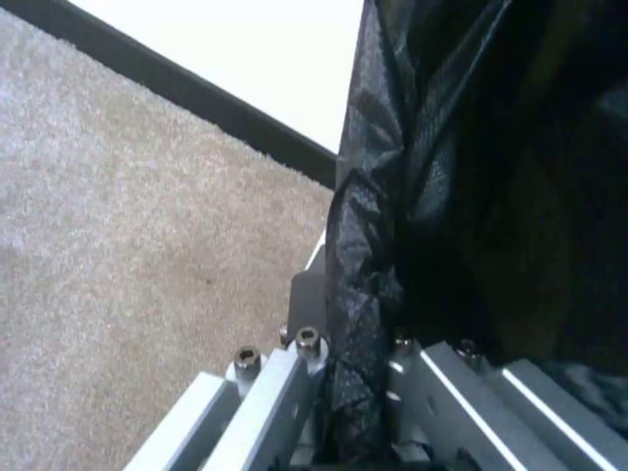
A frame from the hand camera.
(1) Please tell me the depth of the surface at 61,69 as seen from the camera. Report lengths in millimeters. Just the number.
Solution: 442
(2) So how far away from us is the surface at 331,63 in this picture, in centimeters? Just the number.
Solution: 43.9
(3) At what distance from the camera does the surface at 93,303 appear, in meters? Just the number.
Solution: 0.344
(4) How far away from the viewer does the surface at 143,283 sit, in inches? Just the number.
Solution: 14.7
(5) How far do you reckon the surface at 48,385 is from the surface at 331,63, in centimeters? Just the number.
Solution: 42.4
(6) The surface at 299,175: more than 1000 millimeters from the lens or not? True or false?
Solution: false
